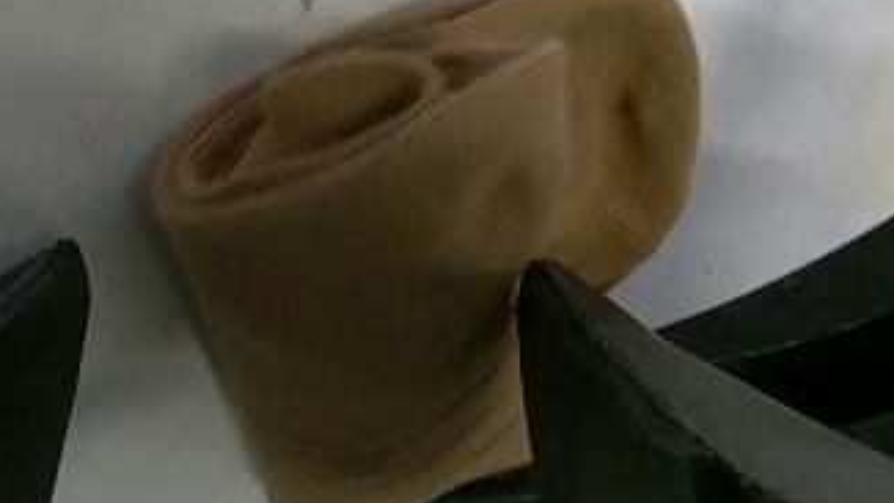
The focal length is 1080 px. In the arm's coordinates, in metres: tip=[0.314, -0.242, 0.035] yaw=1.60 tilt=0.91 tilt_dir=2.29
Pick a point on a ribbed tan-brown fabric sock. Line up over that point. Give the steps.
Ribbed tan-brown fabric sock: at (358, 204)
Spot straight below the gripper: (297, 277)
Offset right in the picture: about 0.004 m
Offset up in the picture: about 0.013 m
Picture right, in the arm's axes = (cos(yaw), sin(yaw)) = (cos(1.60), sin(1.60)) = (-0.029, 1.000)
Picture up, in the arm's axes = (-sin(yaw), cos(yaw)) = (-1.000, -0.029)
Move = offset right * picture right + offset up * picture up = 0.004 * (-0.029, 1.000) + 0.013 * (-1.000, -0.029) = (-0.013, 0.004) m
Target = tip + move = (0.314, -0.242) + (-0.013, 0.004) = (0.301, -0.238) m
Distance to move = sqrt((-0.013)^2 + 0.004^2) = 0.014 m
Lined up before moving (within 0.02 m)? 0.014 < 0.02, so yes
